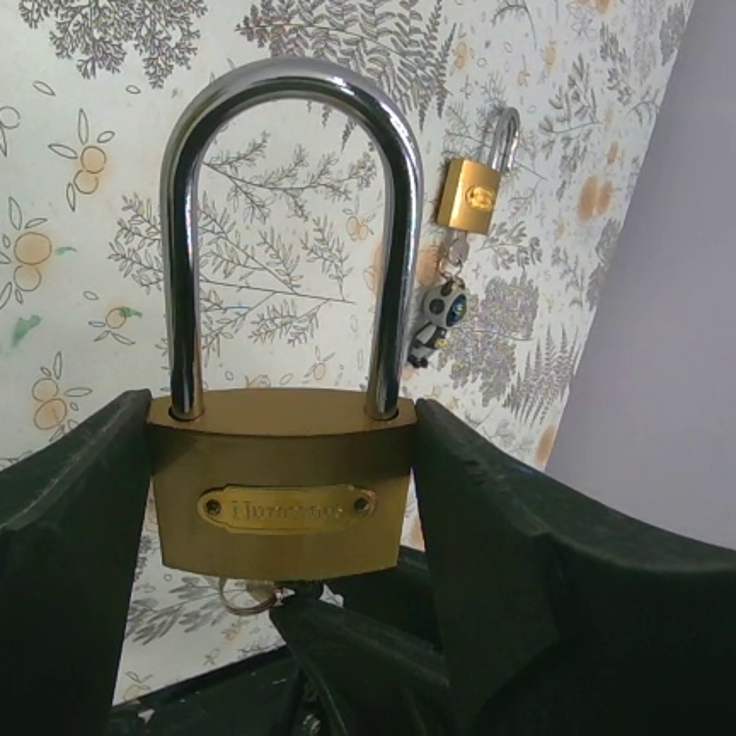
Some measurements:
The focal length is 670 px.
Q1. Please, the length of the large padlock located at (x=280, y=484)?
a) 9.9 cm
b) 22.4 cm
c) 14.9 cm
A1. a)

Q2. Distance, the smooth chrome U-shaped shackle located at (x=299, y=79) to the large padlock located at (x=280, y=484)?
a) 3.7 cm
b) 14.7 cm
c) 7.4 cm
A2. c)

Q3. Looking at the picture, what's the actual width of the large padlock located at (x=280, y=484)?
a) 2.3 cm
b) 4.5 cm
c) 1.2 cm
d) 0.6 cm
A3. b)

